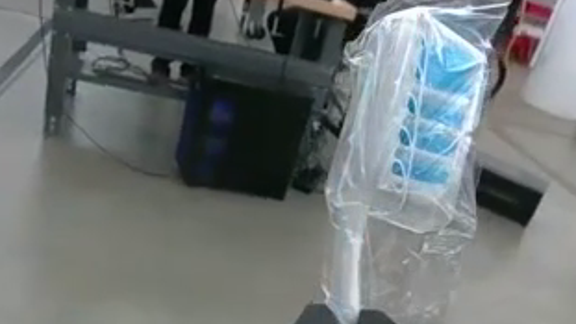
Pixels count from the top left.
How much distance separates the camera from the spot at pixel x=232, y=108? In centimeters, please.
Depth: 239.1 cm.
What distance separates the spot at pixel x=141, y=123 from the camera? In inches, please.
Approximately 117.5 in.
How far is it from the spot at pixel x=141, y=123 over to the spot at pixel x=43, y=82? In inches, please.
23.8 in
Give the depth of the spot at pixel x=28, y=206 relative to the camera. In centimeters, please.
Depth: 202.8 cm.
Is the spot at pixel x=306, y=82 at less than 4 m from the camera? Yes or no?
yes
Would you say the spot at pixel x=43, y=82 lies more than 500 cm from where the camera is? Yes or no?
no
